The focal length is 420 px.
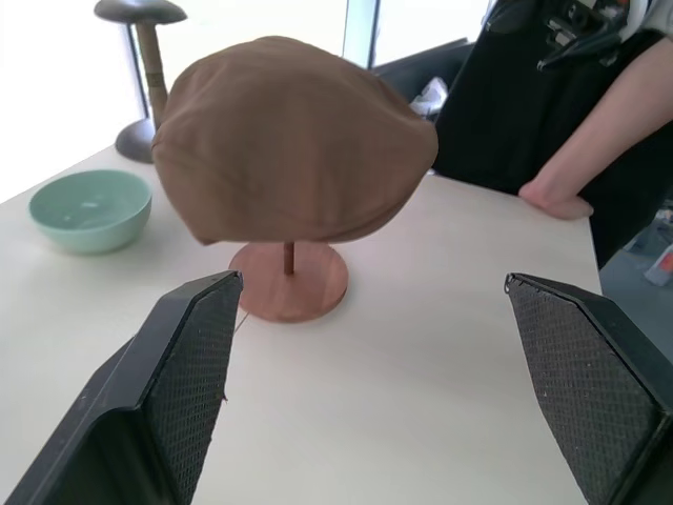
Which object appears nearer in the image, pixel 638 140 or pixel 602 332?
pixel 602 332

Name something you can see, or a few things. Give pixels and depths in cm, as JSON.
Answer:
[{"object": "grey stand", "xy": [153, 65], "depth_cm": 63.4}, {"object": "cap", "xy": [290, 147], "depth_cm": 29.2}, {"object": "green bowl", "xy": [90, 209], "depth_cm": 51.7}]

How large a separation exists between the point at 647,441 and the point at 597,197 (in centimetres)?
74.2

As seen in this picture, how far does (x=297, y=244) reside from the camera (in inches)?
20.36

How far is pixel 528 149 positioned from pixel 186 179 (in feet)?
1.938

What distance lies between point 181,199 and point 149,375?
26.1cm

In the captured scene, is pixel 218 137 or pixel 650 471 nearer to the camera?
pixel 650 471

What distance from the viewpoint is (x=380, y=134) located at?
300mm

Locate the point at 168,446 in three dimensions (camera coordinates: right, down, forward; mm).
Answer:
(-26, 30, 64)

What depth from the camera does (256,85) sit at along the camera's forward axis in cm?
29.0

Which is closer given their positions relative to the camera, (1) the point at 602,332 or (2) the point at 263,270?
(1) the point at 602,332

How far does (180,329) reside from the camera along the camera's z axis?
0.069m

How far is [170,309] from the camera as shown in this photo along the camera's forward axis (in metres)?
0.074

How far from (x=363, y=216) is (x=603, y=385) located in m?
0.240

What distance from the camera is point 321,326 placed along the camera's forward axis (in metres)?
0.439

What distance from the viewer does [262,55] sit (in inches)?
12.11

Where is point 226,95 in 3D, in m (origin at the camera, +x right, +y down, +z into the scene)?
(-0.078, -0.112, 0.290)

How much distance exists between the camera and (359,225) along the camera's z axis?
303 millimetres
